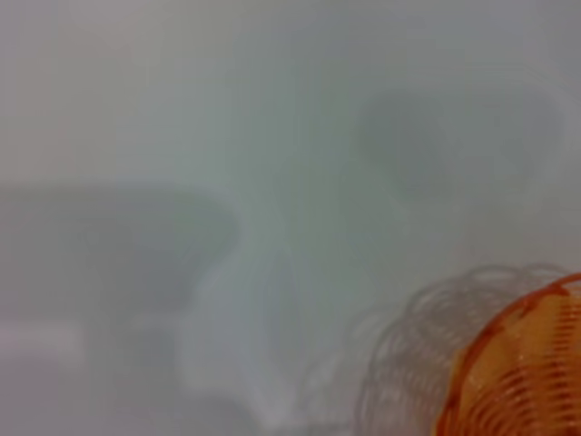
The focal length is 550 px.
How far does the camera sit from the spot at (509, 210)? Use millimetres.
274 mm
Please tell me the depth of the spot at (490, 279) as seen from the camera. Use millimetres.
260 mm
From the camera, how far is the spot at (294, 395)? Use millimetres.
220 mm
